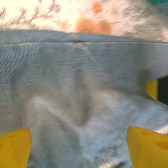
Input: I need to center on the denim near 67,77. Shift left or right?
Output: Left
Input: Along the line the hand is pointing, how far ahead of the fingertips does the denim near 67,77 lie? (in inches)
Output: ~4.7 inches
